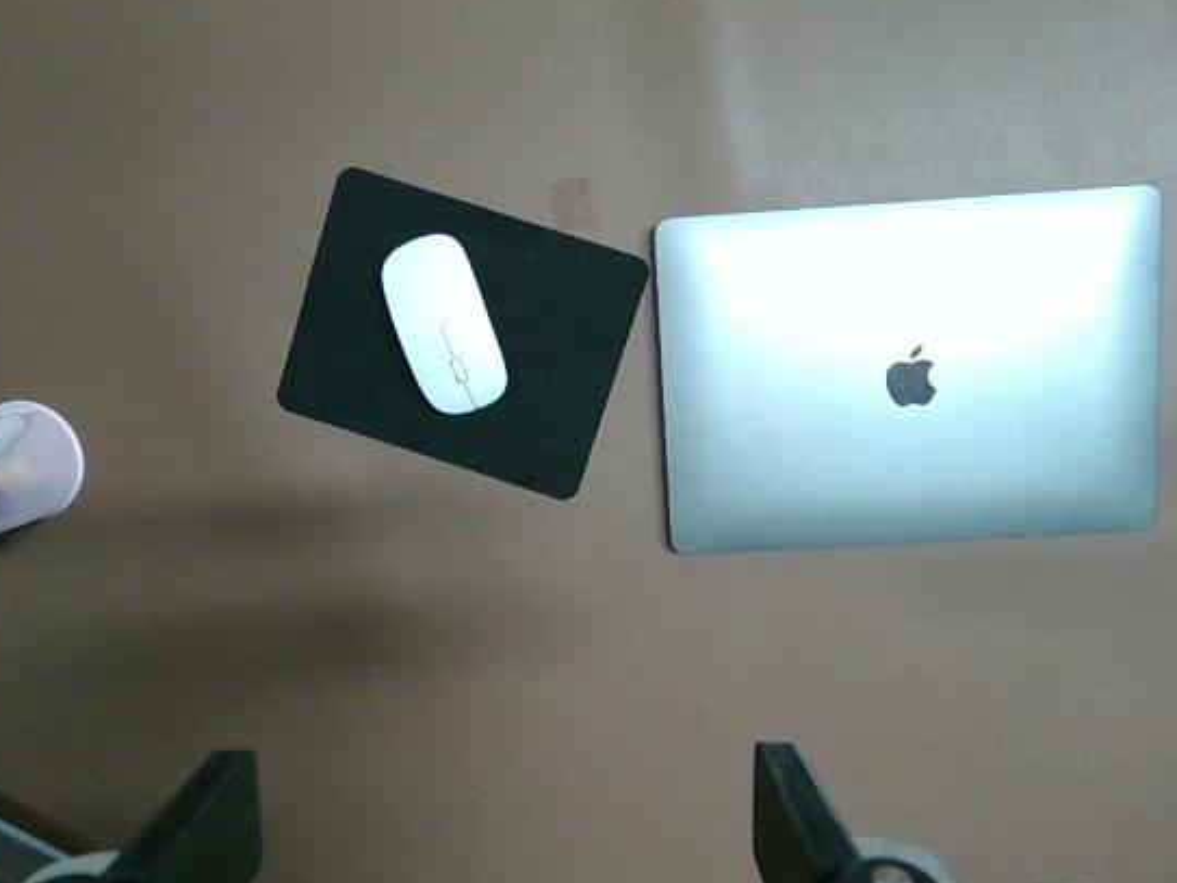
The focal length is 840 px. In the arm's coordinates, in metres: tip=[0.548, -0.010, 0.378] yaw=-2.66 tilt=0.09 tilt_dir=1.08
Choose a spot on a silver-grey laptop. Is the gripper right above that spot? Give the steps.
Silver-grey laptop: pixel (911, 367)
Going straight down, the gripper lands at: (591, 462)
Offset right in the picture ≈ 0.199 m
Offset up in the picture ≈ 0.059 m
Picture right, in the arm's axes = (cos(yaw), sin(yaw)) = (cos(-2.66), sin(-2.66)) = (-0.886, -0.463)
Picture up, in the arm's axes = (-sin(yaw), cos(yaw)) = (0.463, -0.886)
Move = offset right · picture right + offset up · picture up = 0.199 · (-0.886, -0.463) + 0.059 · (0.463, -0.886) = (-0.149, -0.144) m
New position = tip + move = (0.548, -0.010) + (-0.149, -0.144) = (0.399, -0.154) m
Distance to move = √((-0.149)² + (-0.144)²) = 0.207 m
Lined up (within 0.02 m)? 0.207 ≥ 0.02, so no
